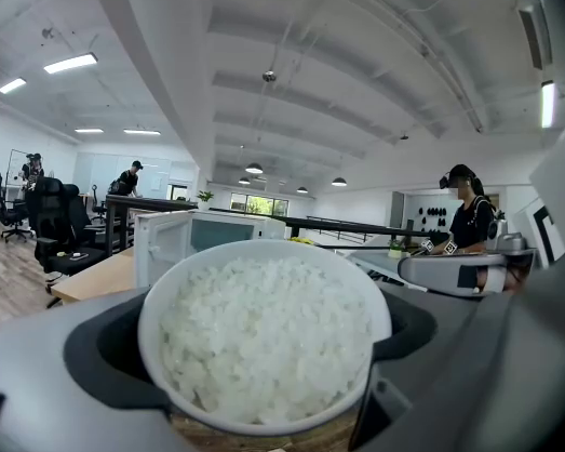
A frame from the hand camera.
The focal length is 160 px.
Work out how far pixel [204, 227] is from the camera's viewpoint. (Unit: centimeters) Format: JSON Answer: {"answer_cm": 87.2}
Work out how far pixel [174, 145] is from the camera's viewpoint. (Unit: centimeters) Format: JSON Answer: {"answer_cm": 387.4}
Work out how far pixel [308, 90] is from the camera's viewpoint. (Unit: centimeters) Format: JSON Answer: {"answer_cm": 279.8}
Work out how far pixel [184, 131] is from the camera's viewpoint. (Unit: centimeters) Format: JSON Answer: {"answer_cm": 205.1}
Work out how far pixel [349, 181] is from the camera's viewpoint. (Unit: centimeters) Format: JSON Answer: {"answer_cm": 592.9}
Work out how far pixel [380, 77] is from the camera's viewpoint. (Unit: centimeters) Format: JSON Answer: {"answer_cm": 218.2}
